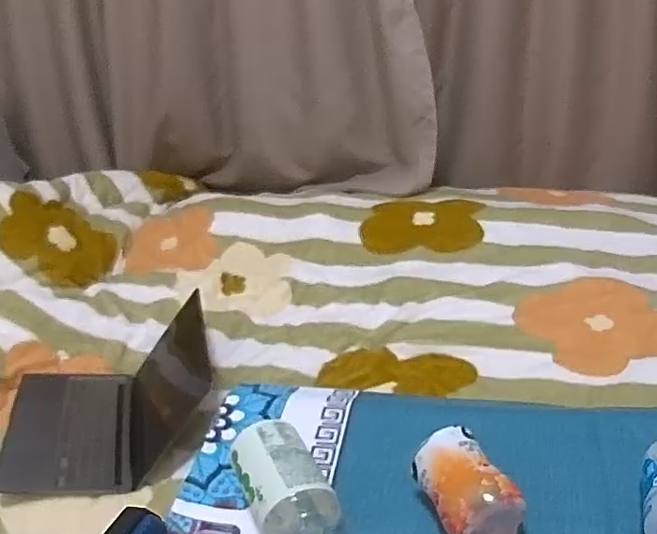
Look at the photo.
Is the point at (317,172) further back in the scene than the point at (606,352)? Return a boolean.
True
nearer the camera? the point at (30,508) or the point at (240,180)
The point at (30,508)
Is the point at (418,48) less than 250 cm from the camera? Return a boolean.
True
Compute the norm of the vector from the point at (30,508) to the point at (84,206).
About 90 cm
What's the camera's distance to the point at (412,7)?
About 123 cm
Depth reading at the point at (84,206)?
About 141 cm
